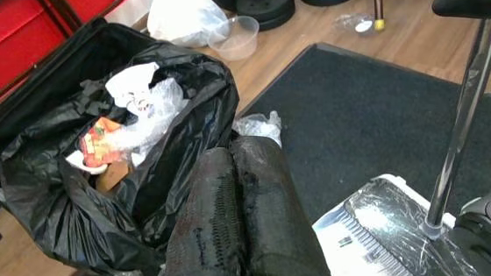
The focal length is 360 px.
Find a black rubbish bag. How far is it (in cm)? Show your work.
Location: (14, 152)
Edges: (27, 230), (210, 58)
Size in pixels = √((210 - 27)² + (230 - 58)²) = 251 px
Real size ≈ 49.3 cm
Distance from the camera = focal length · real size / size in pixels = 360 · 49.3 / 251 = 70.7 cm
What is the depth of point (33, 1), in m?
1.042
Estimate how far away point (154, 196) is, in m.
0.697
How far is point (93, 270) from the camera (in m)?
0.611
